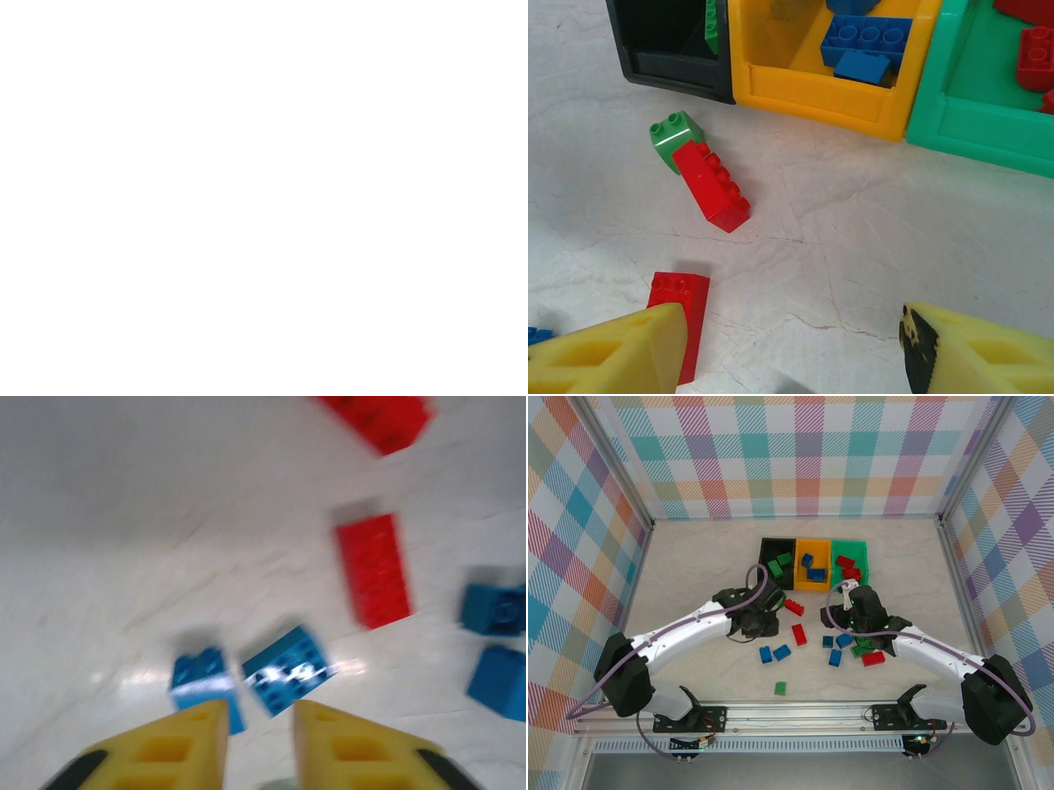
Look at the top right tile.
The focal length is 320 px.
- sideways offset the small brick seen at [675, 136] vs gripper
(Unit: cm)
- Left by 8.5 cm
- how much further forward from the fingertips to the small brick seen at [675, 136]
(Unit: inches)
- 6.6 in
